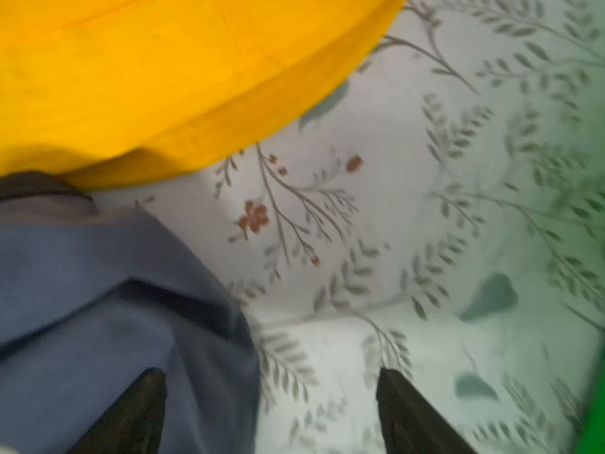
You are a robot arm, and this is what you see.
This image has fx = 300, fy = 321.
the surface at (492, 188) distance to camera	0.154 meters.
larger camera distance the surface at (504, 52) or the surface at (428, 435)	The surface at (504, 52).
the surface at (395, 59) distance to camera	0.144 meters.
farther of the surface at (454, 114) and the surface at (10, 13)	The surface at (454, 114).
